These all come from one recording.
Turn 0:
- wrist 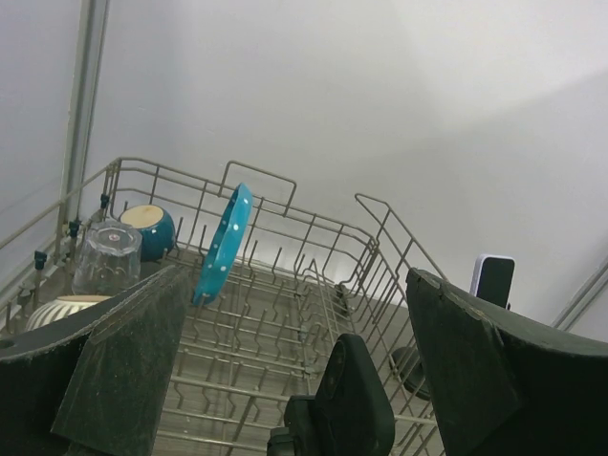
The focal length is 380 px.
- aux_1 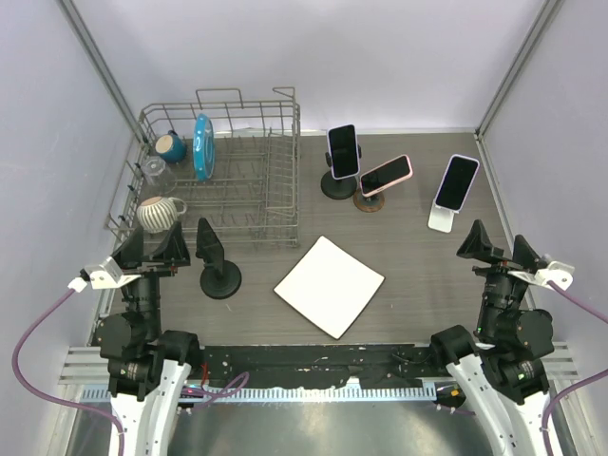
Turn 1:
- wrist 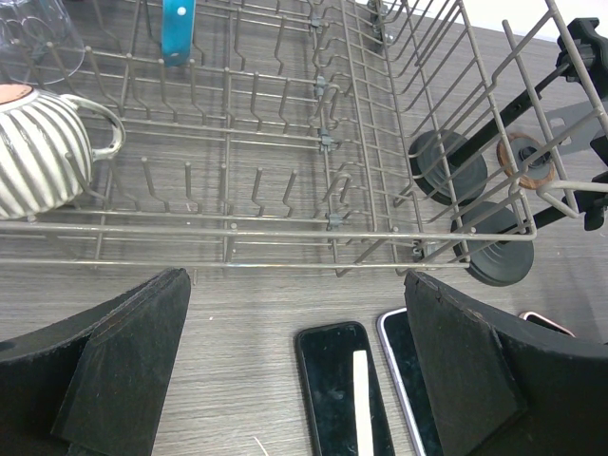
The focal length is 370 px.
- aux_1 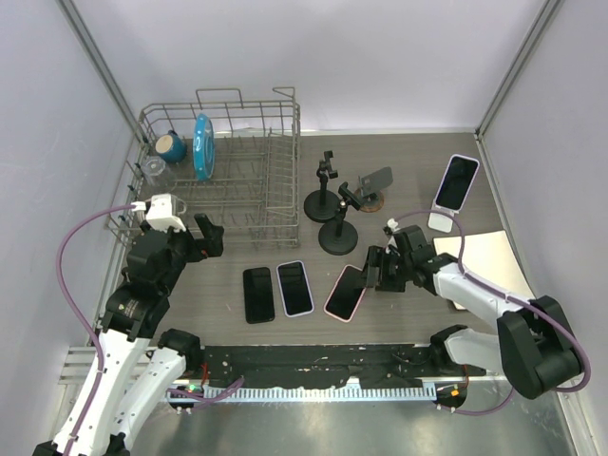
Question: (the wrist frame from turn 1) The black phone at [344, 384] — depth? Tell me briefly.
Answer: That's 0.357 m.

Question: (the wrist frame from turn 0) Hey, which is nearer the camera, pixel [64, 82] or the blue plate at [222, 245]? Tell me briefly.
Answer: The blue plate at [222, 245], I think.

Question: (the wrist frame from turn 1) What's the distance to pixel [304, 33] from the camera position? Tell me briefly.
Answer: Pixel [304, 33] sits about 0.519 m away.

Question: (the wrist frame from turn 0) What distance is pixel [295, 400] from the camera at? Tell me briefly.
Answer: Close to 0.238 m.

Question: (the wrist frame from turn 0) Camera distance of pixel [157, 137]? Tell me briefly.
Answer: Looks like 0.689 m.

